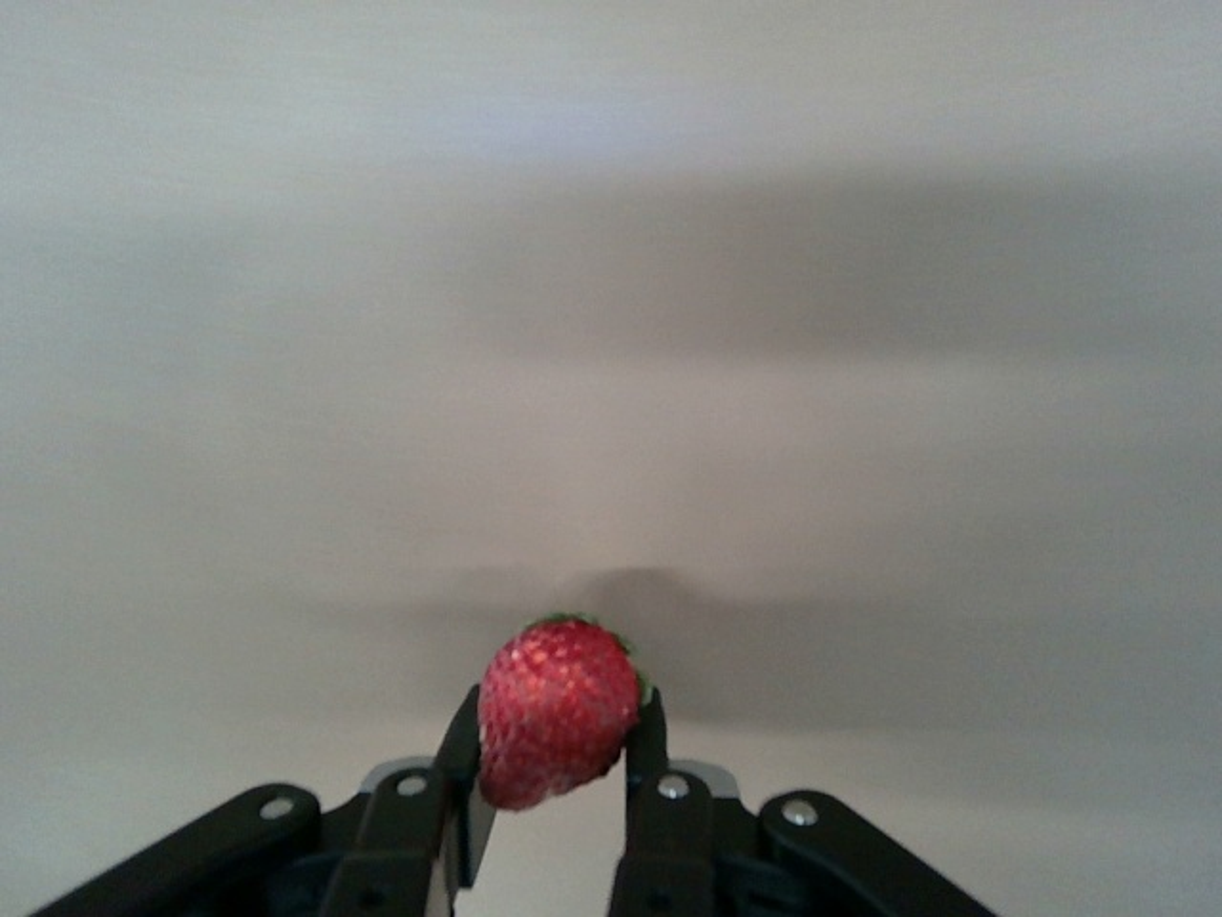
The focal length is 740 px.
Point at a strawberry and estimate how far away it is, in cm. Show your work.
Pixel: (562, 688)
Edge pixels: (481, 743), (633, 667)
Size in pixels = √((633 − 481)² + (743 − 667)²) = 170 px
Actual size ≈ 3.0 cm
Distance = focal length × actual size ÷ size in pixels = 740 × 3.0 ÷ 170 = 13.1 cm
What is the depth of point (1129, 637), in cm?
15.7
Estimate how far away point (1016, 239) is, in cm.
13.1
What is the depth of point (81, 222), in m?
0.147
